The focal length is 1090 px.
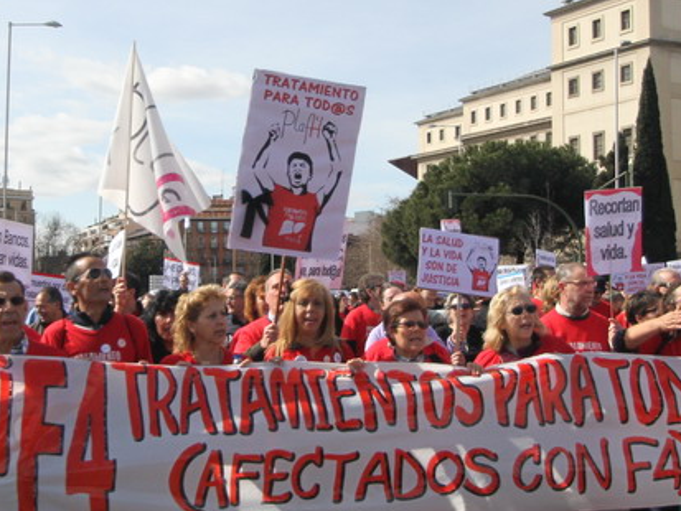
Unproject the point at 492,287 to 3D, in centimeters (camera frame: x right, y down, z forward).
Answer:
(221, 47, 1617)

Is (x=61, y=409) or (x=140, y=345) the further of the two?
(x=140, y=345)

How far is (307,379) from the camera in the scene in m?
5.32

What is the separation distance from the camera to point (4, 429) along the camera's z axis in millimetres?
4809

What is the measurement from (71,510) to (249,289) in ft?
14.5

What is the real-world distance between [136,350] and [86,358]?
686mm

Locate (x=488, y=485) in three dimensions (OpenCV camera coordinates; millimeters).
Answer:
(709, 1107, 5312)

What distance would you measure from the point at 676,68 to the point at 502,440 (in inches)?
3134

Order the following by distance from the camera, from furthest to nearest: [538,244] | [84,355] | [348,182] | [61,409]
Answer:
[538,244] > [348,182] > [84,355] > [61,409]

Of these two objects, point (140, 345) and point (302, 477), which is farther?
point (140, 345)

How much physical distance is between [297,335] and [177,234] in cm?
563

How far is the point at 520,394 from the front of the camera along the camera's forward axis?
5.51 m

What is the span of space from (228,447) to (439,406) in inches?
41.6

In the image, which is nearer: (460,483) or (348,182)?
(460,483)

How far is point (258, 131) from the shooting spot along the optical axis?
7.80 m

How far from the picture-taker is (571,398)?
558 cm

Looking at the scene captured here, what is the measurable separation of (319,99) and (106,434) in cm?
371

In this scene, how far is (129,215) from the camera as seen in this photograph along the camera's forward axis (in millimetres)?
11384

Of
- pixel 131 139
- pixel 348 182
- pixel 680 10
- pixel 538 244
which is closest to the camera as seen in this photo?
pixel 348 182

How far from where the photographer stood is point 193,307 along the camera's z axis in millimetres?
5517

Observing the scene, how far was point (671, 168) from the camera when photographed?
80607 mm

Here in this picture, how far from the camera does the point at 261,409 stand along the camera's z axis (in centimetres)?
521

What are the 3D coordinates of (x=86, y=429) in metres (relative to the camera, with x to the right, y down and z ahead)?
(-1.17, 0.80, 4.97)
